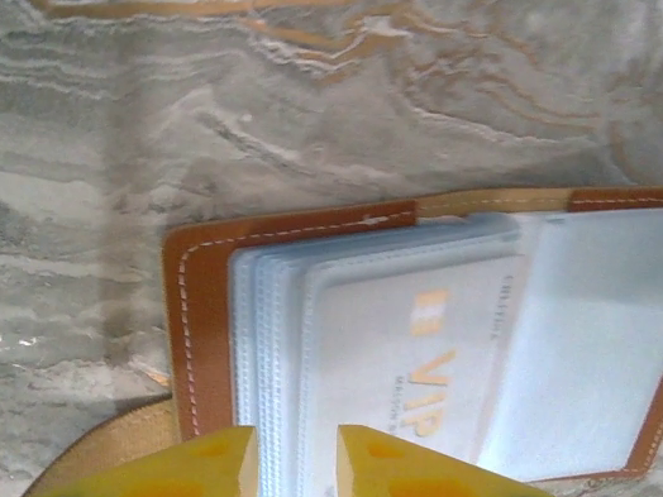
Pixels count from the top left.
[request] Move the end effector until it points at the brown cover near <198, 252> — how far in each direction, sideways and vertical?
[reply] 2.0 centimetres to the left, then 3.2 centimetres up
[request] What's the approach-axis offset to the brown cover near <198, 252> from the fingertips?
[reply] Around 2.1 centimetres
